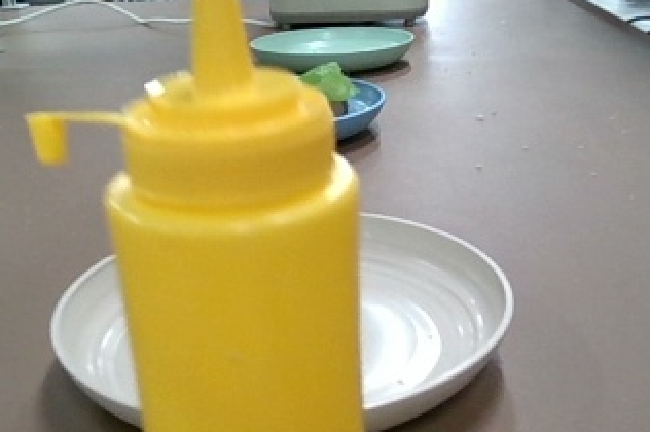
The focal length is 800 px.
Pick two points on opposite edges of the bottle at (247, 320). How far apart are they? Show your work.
Actual size ≈ 4.2 cm
Endpoints: (132, 340), (359, 302)
Size in pixels = √((359 − 132)² + (340 − 302)²) = 230 px
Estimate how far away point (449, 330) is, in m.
0.350
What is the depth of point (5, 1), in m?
1.722
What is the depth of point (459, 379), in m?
0.281
